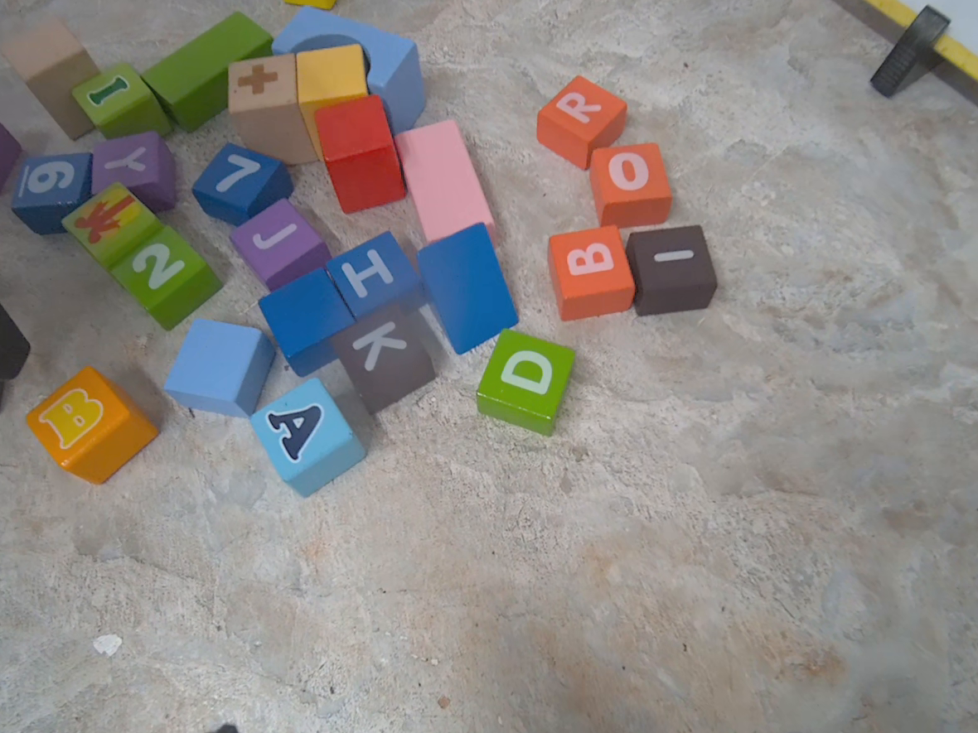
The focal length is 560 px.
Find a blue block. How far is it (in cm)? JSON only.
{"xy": [462, 276], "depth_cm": 22.2}
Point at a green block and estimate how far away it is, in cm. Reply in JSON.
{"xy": [186, 79], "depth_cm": 27.4}
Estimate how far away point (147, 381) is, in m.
0.235
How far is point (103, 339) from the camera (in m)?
0.243
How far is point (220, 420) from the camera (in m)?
0.228
